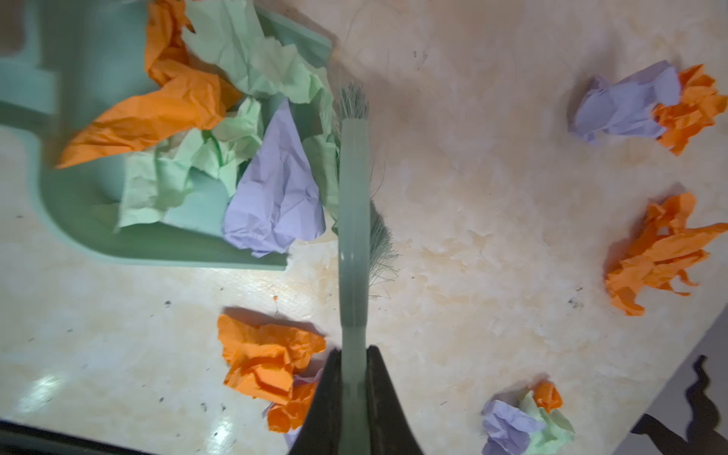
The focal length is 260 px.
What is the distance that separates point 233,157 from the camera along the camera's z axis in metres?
0.14

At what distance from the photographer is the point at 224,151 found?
143 mm

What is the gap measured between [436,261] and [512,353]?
0.15m

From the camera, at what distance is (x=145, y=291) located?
176mm

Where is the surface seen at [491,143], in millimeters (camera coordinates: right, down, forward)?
(114, -57, 211)

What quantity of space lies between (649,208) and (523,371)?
21.1cm

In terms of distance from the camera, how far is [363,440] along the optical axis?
66 millimetres

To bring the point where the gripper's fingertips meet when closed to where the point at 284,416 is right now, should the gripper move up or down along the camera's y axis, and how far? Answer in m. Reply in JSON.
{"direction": "down", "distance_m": 0.100}

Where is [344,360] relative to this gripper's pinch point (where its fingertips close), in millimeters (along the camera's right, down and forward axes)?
(-2, -10, -18)

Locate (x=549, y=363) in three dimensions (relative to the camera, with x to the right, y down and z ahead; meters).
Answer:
(0.226, 0.159, 0.294)

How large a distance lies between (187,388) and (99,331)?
0.07 meters

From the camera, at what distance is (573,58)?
8.33 inches

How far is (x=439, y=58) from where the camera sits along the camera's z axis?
18.6cm

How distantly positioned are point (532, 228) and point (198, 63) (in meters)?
0.29

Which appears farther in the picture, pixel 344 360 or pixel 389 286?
pixel 389 286

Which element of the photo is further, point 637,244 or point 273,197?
point 637,244

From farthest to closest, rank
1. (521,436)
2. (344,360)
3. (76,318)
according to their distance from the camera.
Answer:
1. (521,436)
2. (76,318)
3. (344,360)

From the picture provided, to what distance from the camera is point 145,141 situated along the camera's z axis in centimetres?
12.7

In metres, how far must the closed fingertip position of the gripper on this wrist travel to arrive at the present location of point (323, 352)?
0.14

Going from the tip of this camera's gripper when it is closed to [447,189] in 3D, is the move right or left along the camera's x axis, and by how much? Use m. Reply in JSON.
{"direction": "right", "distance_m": 0.080}

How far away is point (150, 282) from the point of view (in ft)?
0.57

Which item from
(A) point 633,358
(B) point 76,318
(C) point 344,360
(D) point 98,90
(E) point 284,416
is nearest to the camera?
(C) point 344,360

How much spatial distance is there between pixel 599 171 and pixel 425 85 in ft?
0.66

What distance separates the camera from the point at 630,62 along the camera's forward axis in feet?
0.74

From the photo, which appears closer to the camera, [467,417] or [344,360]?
[344,360]

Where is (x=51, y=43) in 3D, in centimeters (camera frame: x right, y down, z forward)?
(-14.6, -7.8, 12.3)

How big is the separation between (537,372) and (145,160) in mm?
408
